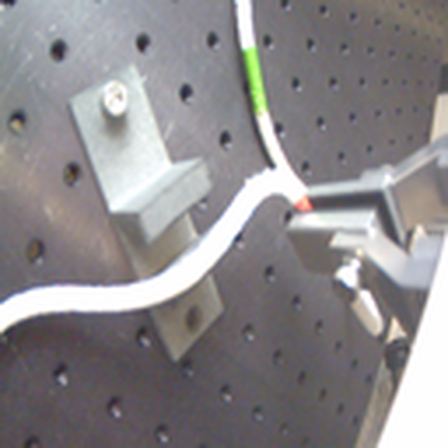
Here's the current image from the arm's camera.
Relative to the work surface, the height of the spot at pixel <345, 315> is 0 cm.
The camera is 13 cm above the work surface.
